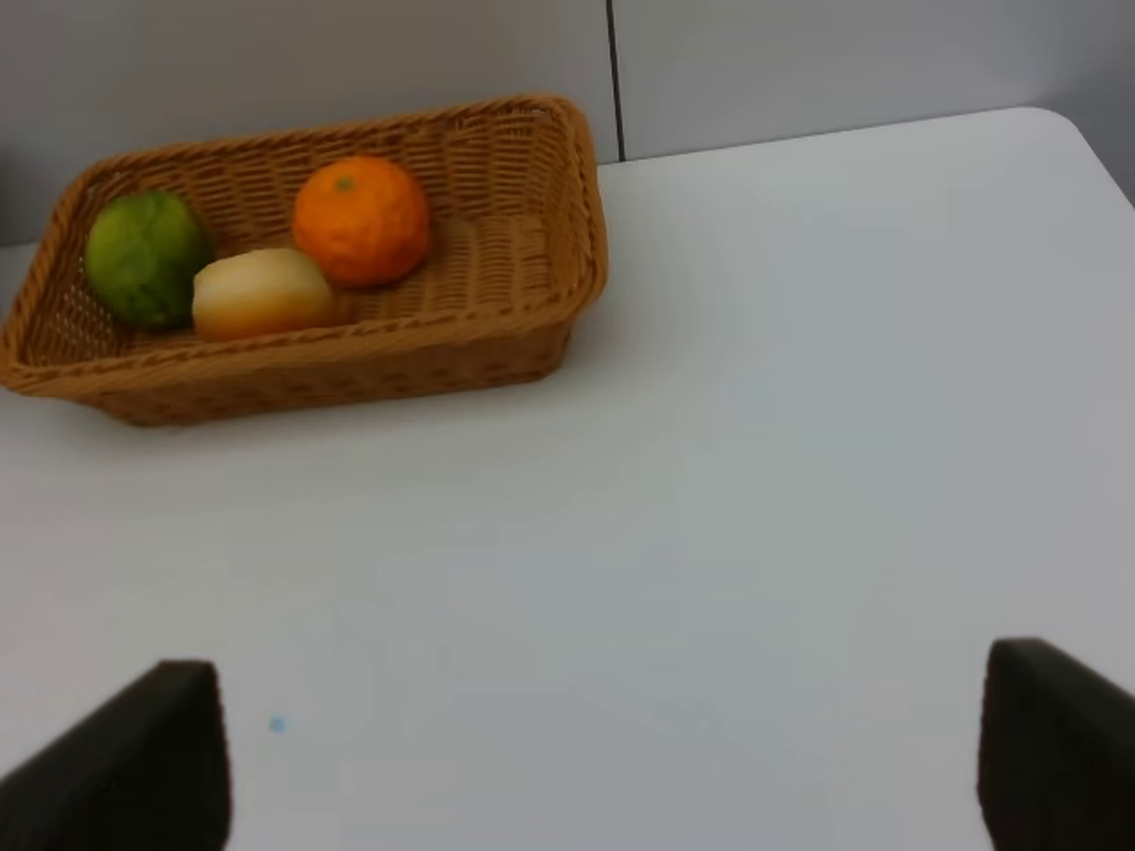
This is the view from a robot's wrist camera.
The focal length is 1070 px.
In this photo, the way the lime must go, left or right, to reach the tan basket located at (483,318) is right.
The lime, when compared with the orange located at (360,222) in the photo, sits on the left.
